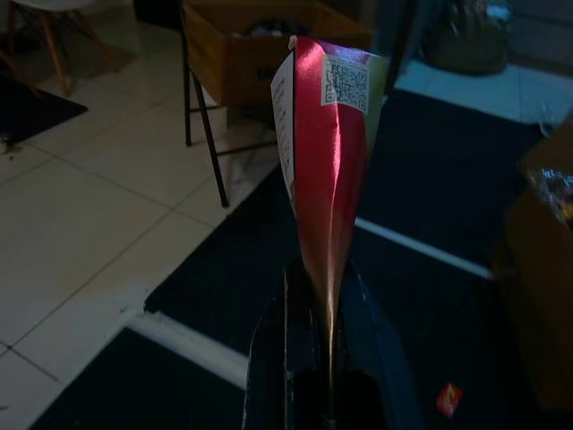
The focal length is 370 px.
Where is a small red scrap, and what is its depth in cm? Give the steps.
Location: (448, 398)
Endpoints: (442, 412), (455, 385)
Span in pixels = sqrt((455 - 442)**2 + (412 - 385)**2) = 30 px
True span ~ 7.0 cm
Depth = focal length * true span / span in pixels = 370 * 7.0 / 30 = 86.3 cm
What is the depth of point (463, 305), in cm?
99.0
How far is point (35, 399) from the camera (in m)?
0.813
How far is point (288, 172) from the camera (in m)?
0.092
